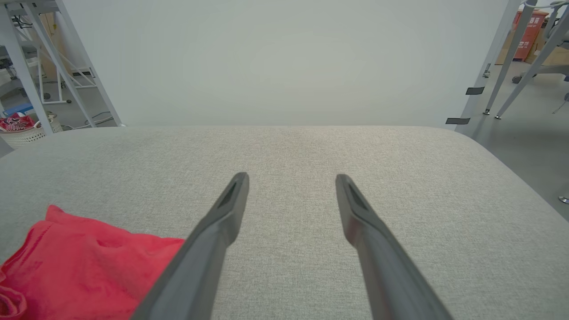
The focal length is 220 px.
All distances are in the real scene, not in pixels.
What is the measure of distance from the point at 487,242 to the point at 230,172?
13.52 inches

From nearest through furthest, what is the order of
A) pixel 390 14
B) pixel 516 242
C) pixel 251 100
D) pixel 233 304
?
pixel 233 304
pixel 516 242
pixel 390 14
pixel 251 100

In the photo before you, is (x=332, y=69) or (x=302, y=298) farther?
(x=332, y=69)

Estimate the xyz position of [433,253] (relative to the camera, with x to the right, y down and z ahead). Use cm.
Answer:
(16.1, 10.3, 23.0)

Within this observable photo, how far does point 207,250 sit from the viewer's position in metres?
0.069

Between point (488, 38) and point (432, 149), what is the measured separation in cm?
38.7

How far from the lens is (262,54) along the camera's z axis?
61.4cm

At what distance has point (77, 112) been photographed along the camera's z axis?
5.584 feet

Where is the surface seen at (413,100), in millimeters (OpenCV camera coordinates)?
(381, -171, 636)

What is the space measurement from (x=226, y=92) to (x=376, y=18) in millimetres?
464

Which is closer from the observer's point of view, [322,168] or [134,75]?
[322,168]

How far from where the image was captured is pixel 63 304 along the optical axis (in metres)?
0.174

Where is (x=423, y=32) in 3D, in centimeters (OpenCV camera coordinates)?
(34.8, -31.4, 53.1)

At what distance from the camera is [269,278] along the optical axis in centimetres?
21.9

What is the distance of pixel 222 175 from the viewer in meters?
0.342

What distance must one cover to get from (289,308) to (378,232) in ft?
0.563

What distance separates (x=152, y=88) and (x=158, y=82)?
37 millimetres

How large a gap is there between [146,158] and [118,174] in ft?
0.173

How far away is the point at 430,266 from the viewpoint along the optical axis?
0.723 feet

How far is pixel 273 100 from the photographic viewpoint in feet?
2.272

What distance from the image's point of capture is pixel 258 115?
732 millimetres

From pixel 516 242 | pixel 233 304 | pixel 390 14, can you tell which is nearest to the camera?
pixel 233 304

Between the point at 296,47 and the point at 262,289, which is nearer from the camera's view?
the point at 262,289
